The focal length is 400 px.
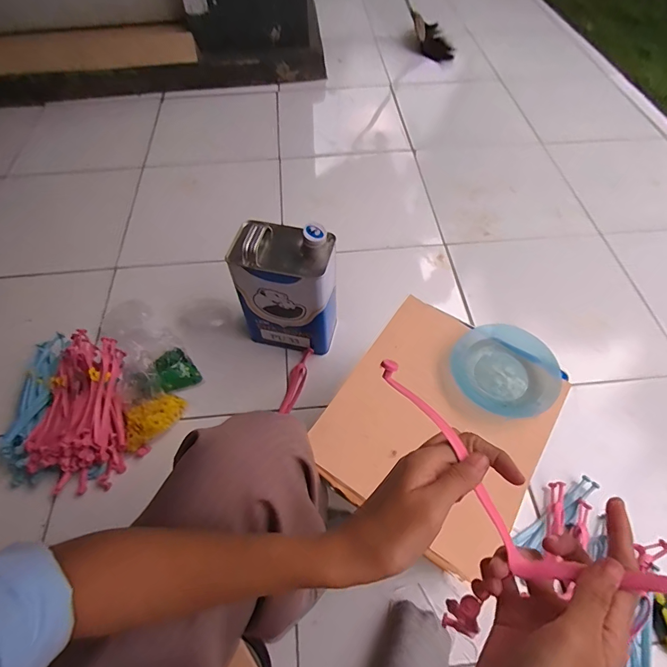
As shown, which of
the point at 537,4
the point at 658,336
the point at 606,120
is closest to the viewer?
the point at 658,336

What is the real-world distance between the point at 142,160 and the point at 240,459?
1145mm

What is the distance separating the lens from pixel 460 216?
1.01 m

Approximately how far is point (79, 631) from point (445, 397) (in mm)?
427

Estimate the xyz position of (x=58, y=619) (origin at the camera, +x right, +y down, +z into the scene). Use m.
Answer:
(-0.161, 0.167, 0.236)

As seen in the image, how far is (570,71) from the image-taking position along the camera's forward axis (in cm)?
139.2

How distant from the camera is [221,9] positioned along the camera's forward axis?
1190 millimetres

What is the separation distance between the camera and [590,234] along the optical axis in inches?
38.35

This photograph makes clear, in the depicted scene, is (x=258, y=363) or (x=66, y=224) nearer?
(x=258, y=363)

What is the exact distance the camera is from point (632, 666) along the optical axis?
0.53 m

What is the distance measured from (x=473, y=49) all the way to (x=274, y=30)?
70.3 cm

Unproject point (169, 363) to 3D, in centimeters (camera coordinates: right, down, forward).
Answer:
(-30.6, 5.6, 75.6)

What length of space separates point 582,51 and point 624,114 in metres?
0.34

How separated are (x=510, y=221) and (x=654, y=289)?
407 millimetres

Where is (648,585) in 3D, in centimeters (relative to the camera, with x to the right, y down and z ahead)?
(17.2, 13.8, 22.1)

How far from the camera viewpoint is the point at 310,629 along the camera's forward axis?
22.36 inches

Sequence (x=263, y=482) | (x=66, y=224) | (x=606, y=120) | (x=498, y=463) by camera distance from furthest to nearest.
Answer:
(x=606, y=120)
(x=66, y=224)
(x=263, y=482)
(x=498, y=463)

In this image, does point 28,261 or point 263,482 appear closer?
point 263,482

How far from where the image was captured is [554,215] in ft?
3.32

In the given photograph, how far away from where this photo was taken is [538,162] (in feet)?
3.59

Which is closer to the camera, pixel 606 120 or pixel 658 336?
pixel 658 336

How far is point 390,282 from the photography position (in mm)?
918

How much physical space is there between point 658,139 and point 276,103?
1.16 metres
